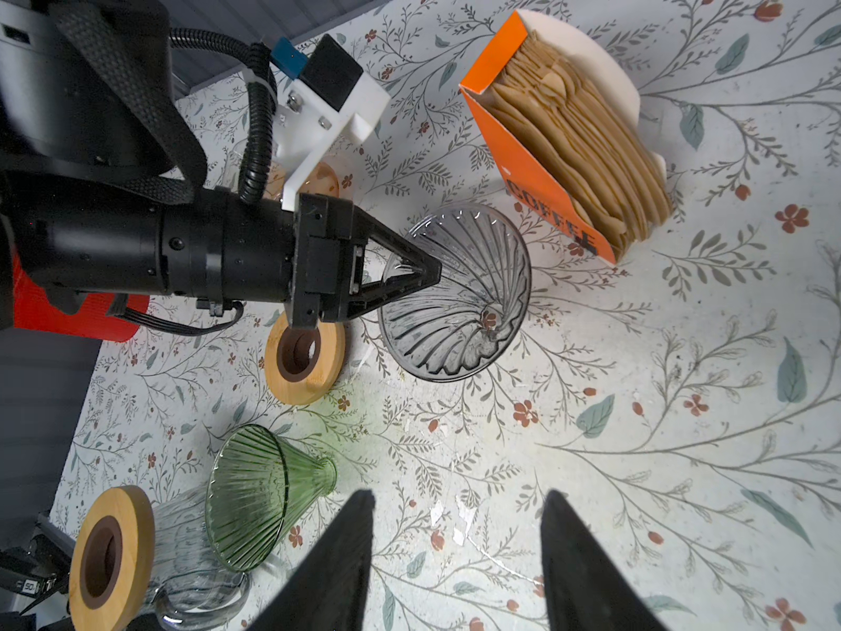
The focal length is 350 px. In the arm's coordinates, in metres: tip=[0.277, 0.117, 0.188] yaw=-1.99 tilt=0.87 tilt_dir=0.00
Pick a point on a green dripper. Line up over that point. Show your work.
Green dripper: at (266, 480)
Where the gripper would land: (565, 458)
Offset right in the picture ≈ -0.254 m
Offset up in the picture ≈ -0.021 m
Picture right, in the arm's axes = (cos(yaw), sin(yaw)) = (cos(-1.99), sin(-1.99)) = (-0.407, -0.913)
Picture up, in the arm's axes = (-sin(yaw), cos(yaw)) = (0.913, -0.407)
Move = offset right × picture right + offset up × picture up = -0.254 × (-0.407, -0.913) + (-0.021) × (0.913, -0.407) = (0.084, 0.240) m
New position = tip + move = (0.277, 0.117) + (0.084, 0.240) = (0.361, 0.357) m
Length of the move = √(0.084² + 0.240²) = 0.254 m
Already lined up (within 0.02 m)? 0.254 ≥ 0.02, so no
